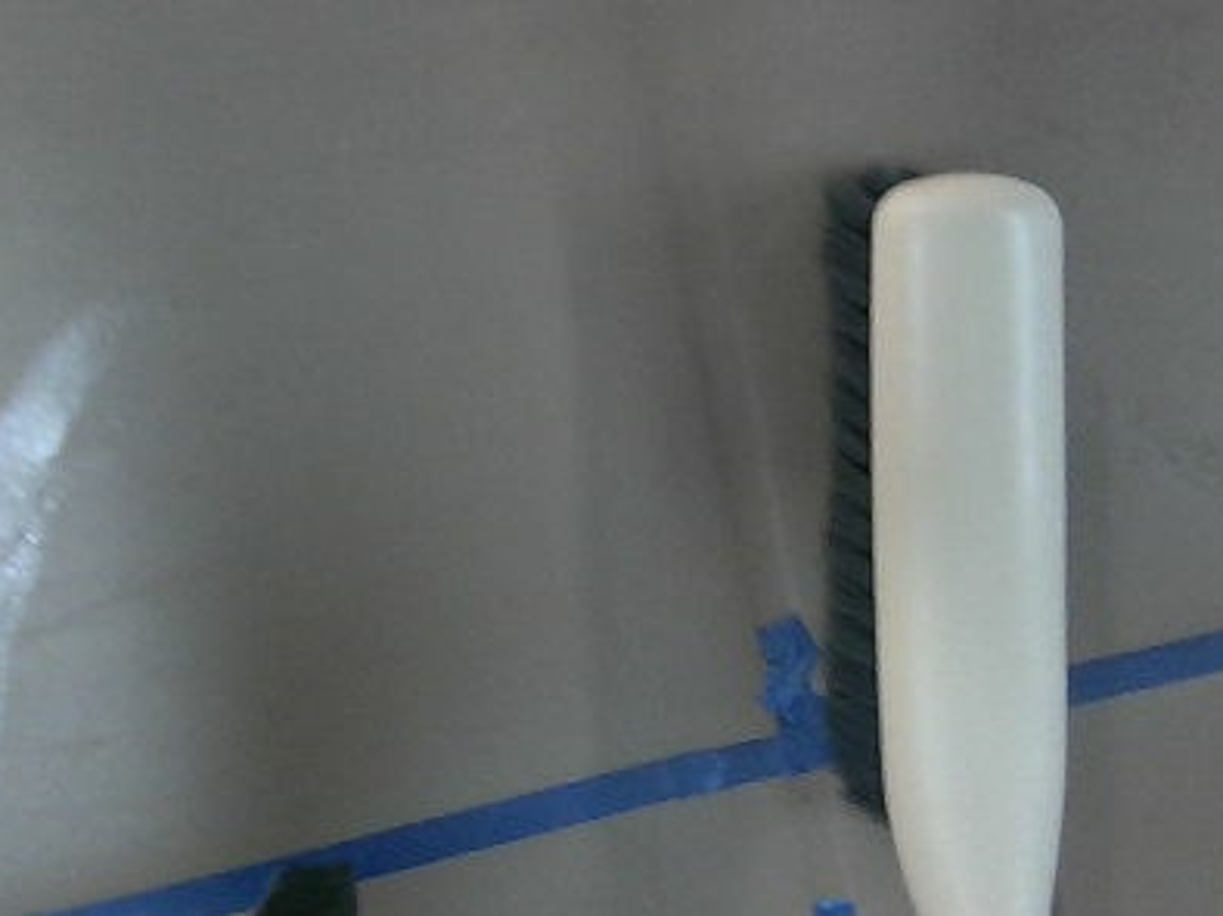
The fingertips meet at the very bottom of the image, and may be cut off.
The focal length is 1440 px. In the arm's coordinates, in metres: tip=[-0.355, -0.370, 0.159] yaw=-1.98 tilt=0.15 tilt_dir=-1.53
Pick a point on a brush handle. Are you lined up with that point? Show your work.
Brush handle: at (966, 436)
Spot straight below the gripper: (637, 598)
Gap right in the picture ≈ 0.062 m
Gap up in the picture ≈ 0.039 m
Picture right, in the arm's axes = (cos(yaw), sin(yaw)) = (cos(-1.98), sin(-1.98)) = (-0.398, -0.917)
Picture up, in the arm's axes = (-sin(yaw), cos(yaw)) = (0.917, -0.398)
Move = gap right × picture right + gap up × picture up = 0.062 × (-0.398, -0.917) + 0.039 × (0.917, -0.398) = (0.011, -0.072) m
Goal = tip + move = (-0.355, -0.370) + (0.011, -0.072) = (-0.344, -0.442) m
Distance to move = √(0.011² + (-0.072)²) = 0.073 m
Lined up (within 0.02 m)? 0.073 ≥ 0.02, so no
